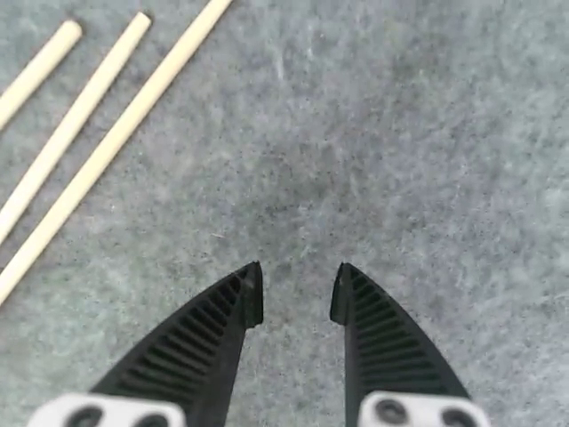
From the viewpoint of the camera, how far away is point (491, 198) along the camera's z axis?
5.53 inches

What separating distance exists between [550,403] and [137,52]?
19.5 cm

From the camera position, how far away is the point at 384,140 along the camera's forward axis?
13.6 centimetres

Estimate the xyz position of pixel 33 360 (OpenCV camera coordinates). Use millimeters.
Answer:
(-86, 53, 141)

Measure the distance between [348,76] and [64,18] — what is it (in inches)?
3.65

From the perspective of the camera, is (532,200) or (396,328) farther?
(532,200)

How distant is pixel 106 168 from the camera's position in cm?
13.5

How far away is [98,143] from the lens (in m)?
0.134

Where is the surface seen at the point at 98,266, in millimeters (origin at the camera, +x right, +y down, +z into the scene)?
(-62, 20, 138)

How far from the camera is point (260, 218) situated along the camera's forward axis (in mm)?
138

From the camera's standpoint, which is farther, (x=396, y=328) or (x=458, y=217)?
(x=458, y=217)

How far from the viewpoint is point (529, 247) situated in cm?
14.3

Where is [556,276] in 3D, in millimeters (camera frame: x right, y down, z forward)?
(99, 24, 145)

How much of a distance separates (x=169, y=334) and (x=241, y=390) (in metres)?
0.065

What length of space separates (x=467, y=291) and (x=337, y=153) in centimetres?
6.8

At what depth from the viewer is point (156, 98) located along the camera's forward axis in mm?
132

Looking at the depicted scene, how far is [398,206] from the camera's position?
139 millimetres

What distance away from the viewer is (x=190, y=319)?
0.326ft

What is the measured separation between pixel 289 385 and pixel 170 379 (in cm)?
7.4

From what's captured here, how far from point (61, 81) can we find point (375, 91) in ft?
0.336

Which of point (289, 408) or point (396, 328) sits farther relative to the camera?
point (289, 408)
